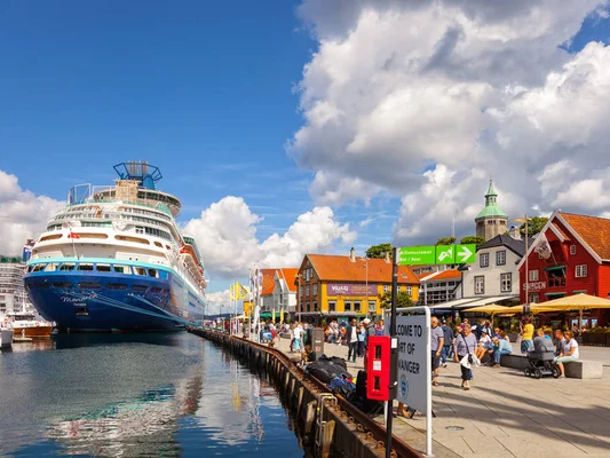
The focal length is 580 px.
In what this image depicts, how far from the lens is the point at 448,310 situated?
5724 cm

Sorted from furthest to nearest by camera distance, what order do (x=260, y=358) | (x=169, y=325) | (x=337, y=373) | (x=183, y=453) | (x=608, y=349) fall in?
1. (x=169, y=325)
2. (x=260, y=358)
3. (x=608, y=349)
4. (x=337, y=373)
5. (x=183, y=453)

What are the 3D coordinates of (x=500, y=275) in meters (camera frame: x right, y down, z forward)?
(18.65, 4.42, 55.13)

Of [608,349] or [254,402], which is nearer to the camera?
[254,402]

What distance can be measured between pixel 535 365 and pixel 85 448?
1212 cm

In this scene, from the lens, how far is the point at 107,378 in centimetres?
2689

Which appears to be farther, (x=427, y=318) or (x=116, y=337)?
(x=116, y=337)

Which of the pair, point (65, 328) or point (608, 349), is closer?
point (608, 349)

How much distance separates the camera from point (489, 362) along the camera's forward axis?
20889 millimetres

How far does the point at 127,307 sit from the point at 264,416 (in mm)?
44843

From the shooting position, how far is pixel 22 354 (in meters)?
42.6

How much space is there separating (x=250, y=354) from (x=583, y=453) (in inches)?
1267

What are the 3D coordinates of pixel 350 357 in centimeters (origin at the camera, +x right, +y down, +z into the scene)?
(197, 554, 2493)

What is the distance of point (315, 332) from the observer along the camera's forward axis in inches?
886

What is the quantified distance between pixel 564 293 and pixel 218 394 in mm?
32512

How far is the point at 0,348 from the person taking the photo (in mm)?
48907

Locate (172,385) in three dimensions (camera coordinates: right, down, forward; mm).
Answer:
(-5723, 6737, 25012)

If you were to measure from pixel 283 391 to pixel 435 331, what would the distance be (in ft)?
29.8

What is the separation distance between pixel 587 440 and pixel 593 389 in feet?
19.1

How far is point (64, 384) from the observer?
2505cm

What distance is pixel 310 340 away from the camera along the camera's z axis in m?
23.3

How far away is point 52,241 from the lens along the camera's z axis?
5866 centimetres

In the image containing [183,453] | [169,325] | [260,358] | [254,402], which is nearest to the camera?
[183,453]
